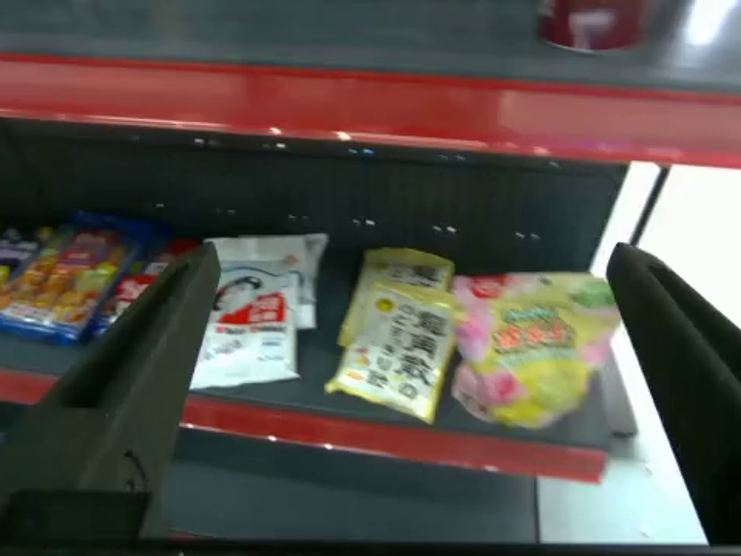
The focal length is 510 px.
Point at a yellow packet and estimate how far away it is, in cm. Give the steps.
Position in the image: (399, 352)
Endpoints: (357, 332), (448, 360)
Span in pixels = √((448 - 357)² + (360 - 332)²) = 95 px
Actual span ≈ 12.1 cm
Depth = focal length · actual span / span in pixels = 510 · 12.1 / 95 = 65.0 cm
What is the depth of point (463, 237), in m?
0.764
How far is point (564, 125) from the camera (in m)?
0.291
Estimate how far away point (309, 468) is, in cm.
97.1
